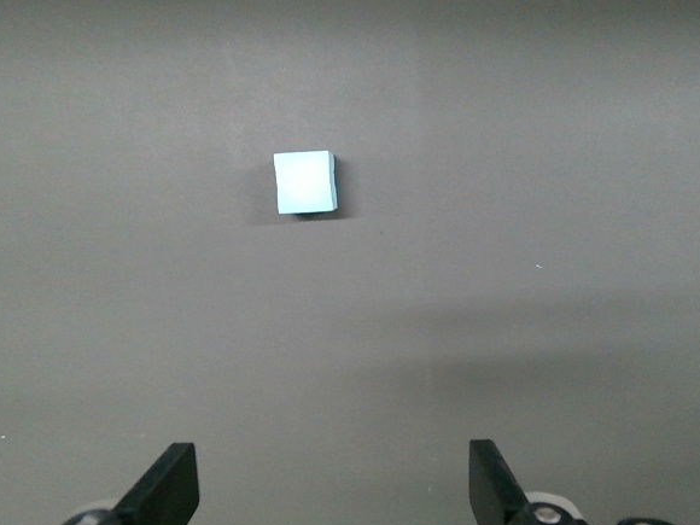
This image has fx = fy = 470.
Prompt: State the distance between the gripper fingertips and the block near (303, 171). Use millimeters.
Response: Approx. 378 millimeters.

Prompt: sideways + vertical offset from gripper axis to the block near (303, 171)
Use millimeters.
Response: Left: 54 millimeters, then up: 161 millimeters.

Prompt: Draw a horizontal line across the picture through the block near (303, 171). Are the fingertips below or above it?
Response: Below.

